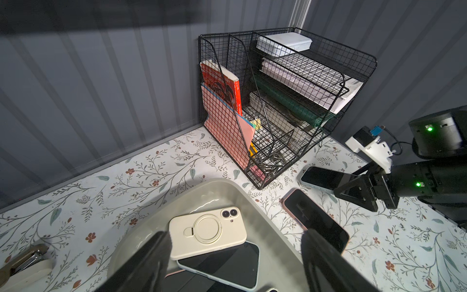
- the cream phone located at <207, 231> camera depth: 32.7 cm.
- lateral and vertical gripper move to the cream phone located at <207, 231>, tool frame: 5.2 cm to the left, 20.2 cm down.
